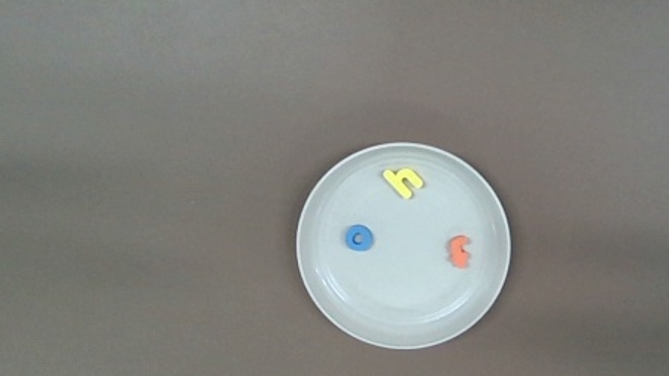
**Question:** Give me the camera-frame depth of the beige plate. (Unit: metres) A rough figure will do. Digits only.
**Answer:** 0.57

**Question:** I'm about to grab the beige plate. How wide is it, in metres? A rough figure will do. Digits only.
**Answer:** 0.20

